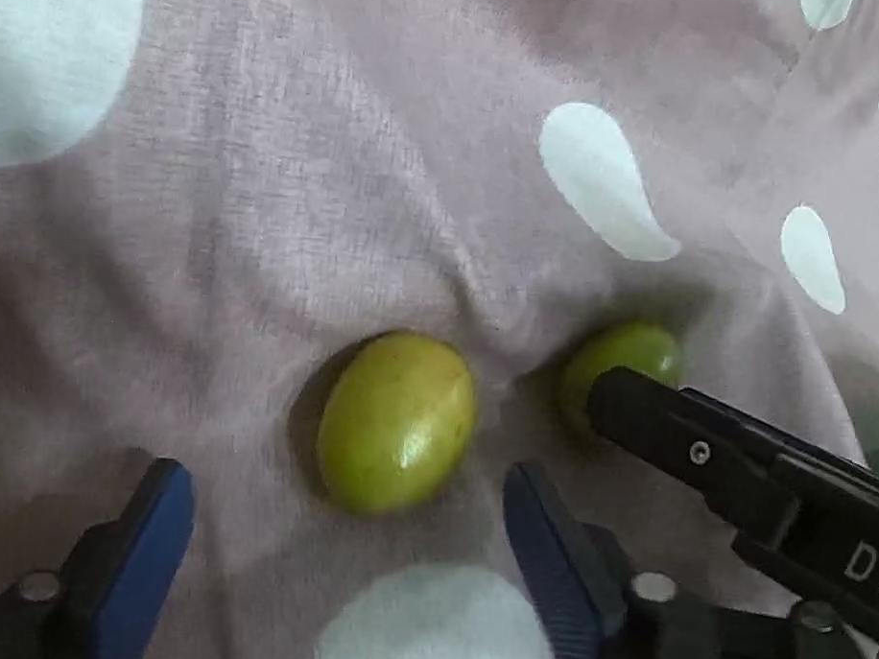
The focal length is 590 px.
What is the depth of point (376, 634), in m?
0.123
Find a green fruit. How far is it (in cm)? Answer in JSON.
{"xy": [395, 428], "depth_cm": 12.0}
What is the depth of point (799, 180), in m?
0.267
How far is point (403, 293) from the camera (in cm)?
13.4
